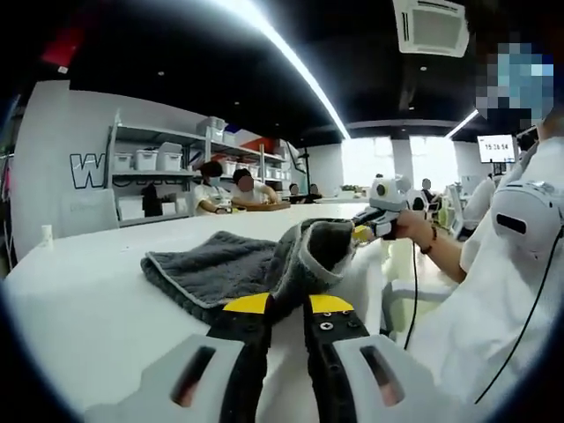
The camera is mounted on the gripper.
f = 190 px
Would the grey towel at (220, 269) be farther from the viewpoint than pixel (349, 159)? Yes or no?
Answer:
No
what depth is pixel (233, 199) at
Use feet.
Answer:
6.2
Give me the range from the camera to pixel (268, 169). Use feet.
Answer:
14.0
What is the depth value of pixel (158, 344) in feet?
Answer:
0.3
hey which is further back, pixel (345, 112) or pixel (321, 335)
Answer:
pixel (345, 112)
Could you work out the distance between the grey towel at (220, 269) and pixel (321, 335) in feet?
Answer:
0.7
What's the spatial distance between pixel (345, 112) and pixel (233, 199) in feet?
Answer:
12.2
